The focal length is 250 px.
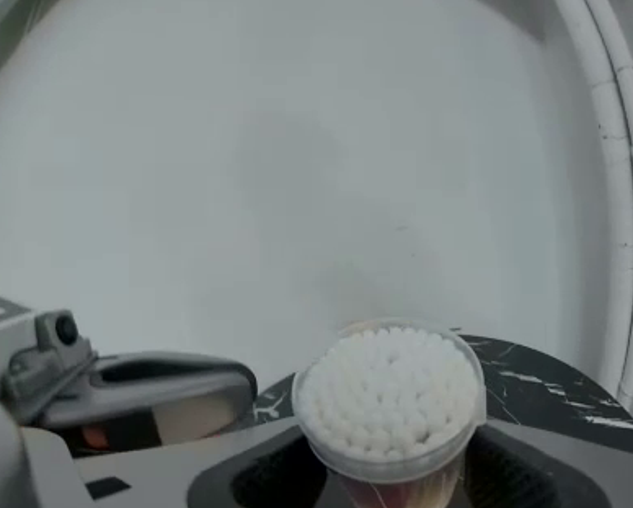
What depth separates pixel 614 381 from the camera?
292 mm

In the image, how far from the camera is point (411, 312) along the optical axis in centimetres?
66.2

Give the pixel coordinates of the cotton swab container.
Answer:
(390, 407)

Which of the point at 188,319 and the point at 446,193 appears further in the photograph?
the point at 188,319

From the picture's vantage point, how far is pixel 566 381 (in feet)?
0.793

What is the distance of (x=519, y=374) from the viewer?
0.318m

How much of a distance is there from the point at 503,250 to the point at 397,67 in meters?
0.629

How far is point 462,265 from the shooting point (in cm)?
63.5

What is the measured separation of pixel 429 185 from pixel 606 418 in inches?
25.72

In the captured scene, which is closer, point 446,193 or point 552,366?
point 552,366

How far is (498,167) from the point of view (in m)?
0.600

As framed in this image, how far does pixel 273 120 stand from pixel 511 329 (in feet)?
3.199

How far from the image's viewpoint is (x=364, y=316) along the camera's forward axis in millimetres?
678

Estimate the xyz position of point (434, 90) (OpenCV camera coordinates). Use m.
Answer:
(0.303, -0.484, 0.606)

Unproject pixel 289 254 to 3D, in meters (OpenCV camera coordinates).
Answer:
(-0.072, 0.000, 0.684)

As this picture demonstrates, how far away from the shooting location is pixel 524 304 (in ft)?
2.029

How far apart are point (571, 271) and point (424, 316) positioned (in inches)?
24.07

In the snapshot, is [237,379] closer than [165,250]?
Yes
